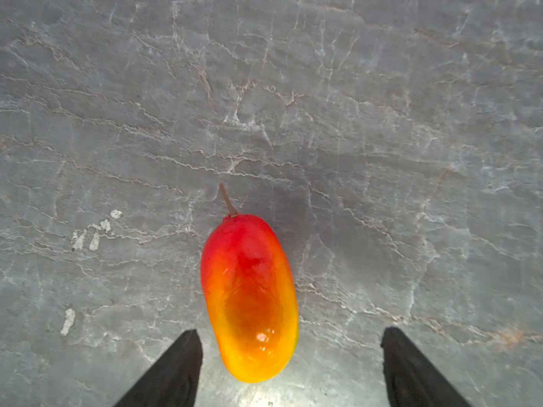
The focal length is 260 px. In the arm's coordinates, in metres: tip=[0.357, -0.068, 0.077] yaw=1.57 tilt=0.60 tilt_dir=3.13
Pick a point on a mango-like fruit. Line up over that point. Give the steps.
Mango-like fruit: pixel (247, 281)
Where the gripper would land: (282, 322)
Gap right in the picture ≈ -0.016 m
Gap up in the picture ≈ 0.018 m
Picture right, in the arm's axes = (cos(yaw), sin(yaw)) = (cos(1.57), sin(1.57)) = (0.001, 1.000)
Picture up, in the arm's axes = (-sin(yaw), cos(yaw)) = (-1.000, 0.001)
Move = gap right × picture right + gap up × picture up = -0.016 × (0.001, 1.000) + 0.018 × (-1.000, 0.001) = (-0.018, -0.016) m
Target = tip + move = (0.357, -0.068) + (-0.018, -0.016) = (0.339, -0.084) m
Length of the move = √((-0.018)² + (-0.016)²) = 0.024 m
Already lined up (within 0.02 m)? 0.024 ≥ 0.02, so no
